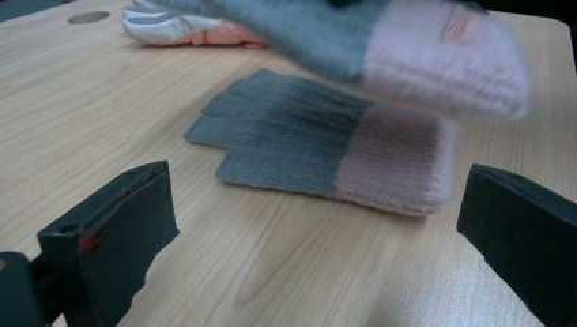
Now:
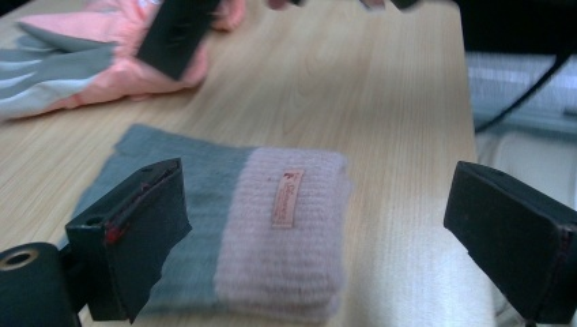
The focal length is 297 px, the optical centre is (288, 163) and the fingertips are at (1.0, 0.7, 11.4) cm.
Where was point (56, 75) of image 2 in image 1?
[194, 12]
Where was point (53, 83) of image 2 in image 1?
[191, 17]
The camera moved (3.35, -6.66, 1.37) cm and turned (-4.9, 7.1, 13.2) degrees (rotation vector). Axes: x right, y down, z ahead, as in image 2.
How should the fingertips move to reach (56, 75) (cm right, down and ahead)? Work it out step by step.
Same point in image 1: (194, 12)
Lens distortion: small
Without the rotation = (194, 12) rotated by (4.9, -7.1, -13.2) degrees = (107, 2)
Disparity in y = 2 - 75 = -73 px
Pixels from centre = 2 - 163 = -161 px
Depth = (focal length * move down - pixels from centre * move ahead) / disparity = (297 * (-6.66) - (-161) * 1.37) / (-73) = (-1978.02 - (-220.57)) / (-73) = -1757.45 / (-73) = 24.1 cm
Right of the camera ~ -19.1 cm
Down from the camera ~ -7.3 cm
From the fingertips = (right, down, depth) - fingertips = (-19.1, -7.3, 24.1) - (1.0, 0.7, 11.4) = (-20.1, -8.0, 12.7) cm
If I closed now, would that point be between the fingertips? no
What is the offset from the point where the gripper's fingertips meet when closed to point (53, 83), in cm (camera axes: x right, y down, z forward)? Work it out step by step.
Same point in image 1: (191, 17)
Lens distortion: small
Without the rotation = (191, 17) rotated by (4.9, -7.1, -13.2) degrees = (105, 8)
Disparity in y = 8 - 83 = -75 px
Pixels from centre = 8 - 163 = -155 px
Depth = (focal length * move down - pixels from centre * move ahead) / disparity = (297 * (-6.66) - (-155) * 1.37) / (-75) = (-1978.02 - (-212.35)) / (-75) = -1765.67 / (-75) = 23.5 cm
Right of the camera ~ -18.8 cm
Down from the camera ~ -6.4 cm
From the fingertips = (right, down, depth) - fingertips = (-18.8, -6.4, 23.5) - (1.0, 0.7, 11.4) = (-19.8, -7.1, 12.1) cm
If I closed now, would that point be between the fingertips? no
